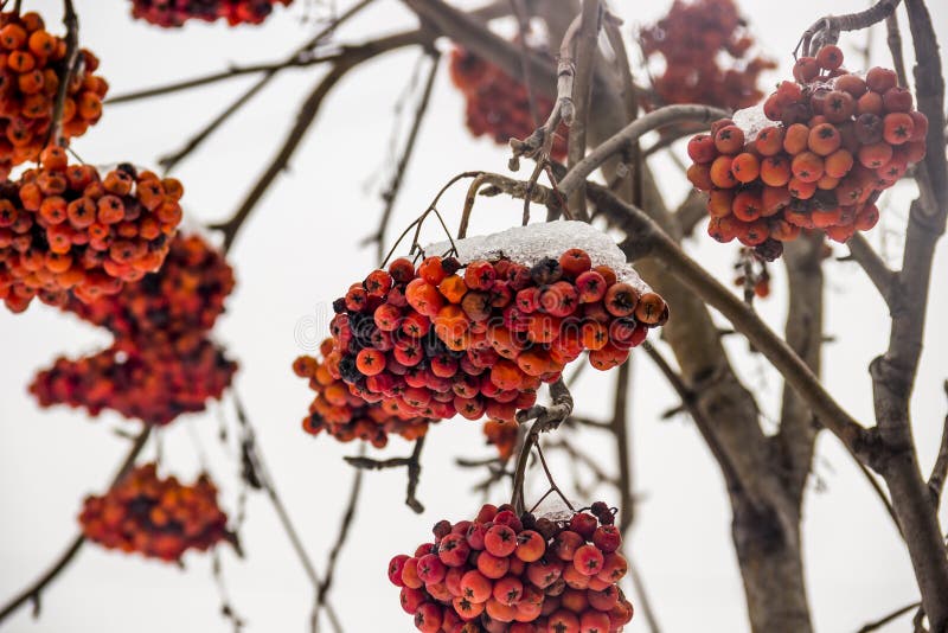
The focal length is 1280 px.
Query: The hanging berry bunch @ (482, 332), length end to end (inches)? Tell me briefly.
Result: 4.1 inches end to end.
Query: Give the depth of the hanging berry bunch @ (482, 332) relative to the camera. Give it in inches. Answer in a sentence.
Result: The hanging berry bunch @ (482, 332) sits about 15.3 inches away.
